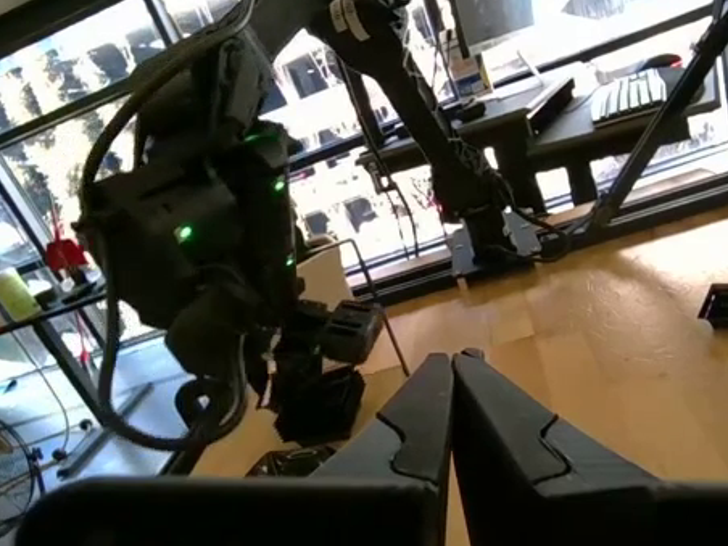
The extra depth of the spot at <97, 446> over the spot at <606, 86> is 145.6 cm.
The spot at <637, 403> has a depth from the camera of 39.2 cm.
The distance from the camera to the spot at <674, 285> minus the distance to the spot at <355, 305> comes out to 11.9 cm.
The estimated distance from the spot at <97, 446> to the spot at <355, 305> is 275.1 cm.
